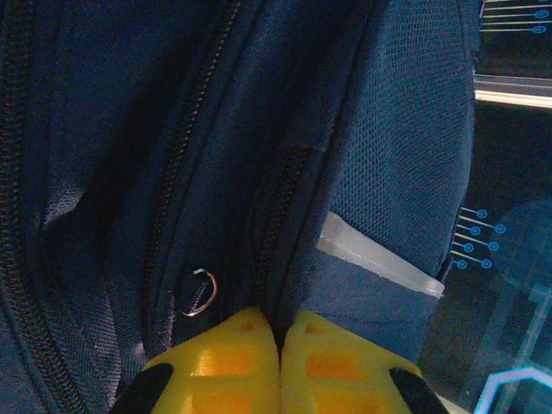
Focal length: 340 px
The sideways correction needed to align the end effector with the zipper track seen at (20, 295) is 6.3 centimeters left.
